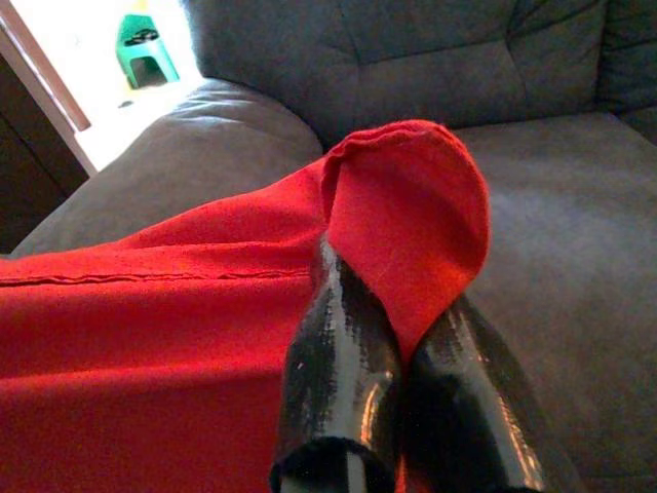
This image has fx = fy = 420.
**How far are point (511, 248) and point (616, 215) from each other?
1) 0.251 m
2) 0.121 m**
2

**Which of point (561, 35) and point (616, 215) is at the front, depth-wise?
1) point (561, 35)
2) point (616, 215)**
2

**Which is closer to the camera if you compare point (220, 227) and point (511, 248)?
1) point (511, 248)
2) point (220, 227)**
2

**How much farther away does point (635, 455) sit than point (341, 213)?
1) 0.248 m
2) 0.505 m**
1

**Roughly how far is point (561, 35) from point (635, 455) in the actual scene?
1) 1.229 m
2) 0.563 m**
2

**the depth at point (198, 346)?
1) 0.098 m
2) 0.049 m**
1

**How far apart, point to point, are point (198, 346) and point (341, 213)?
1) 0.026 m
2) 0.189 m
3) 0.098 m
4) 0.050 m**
4

